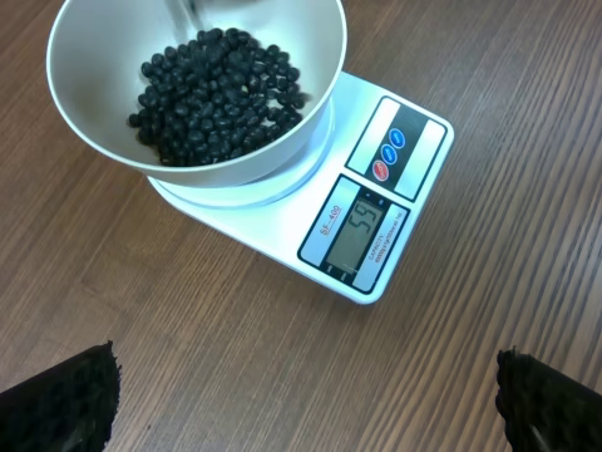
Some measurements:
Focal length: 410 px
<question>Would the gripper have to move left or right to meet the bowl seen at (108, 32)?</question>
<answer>left</answer>
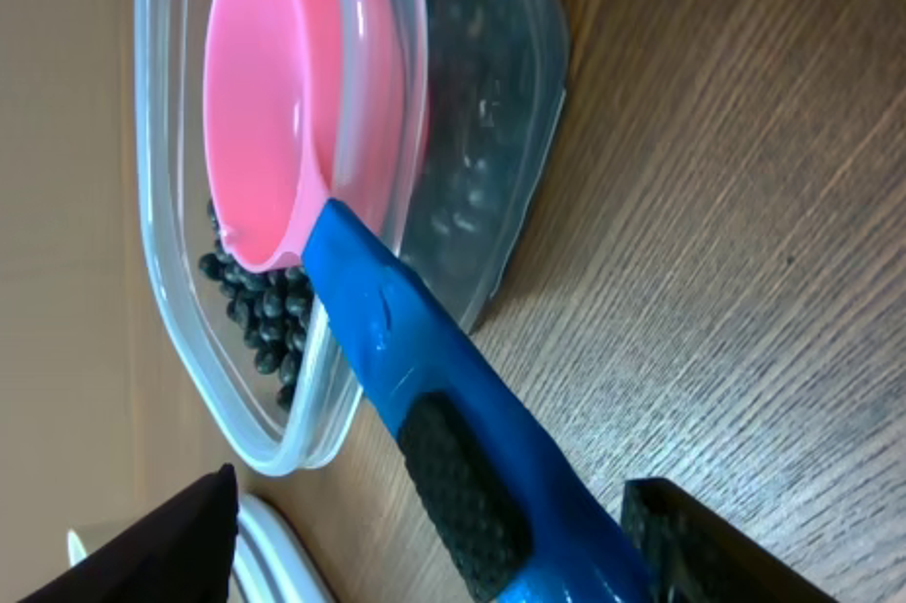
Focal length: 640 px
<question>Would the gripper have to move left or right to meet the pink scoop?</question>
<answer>left</answer>
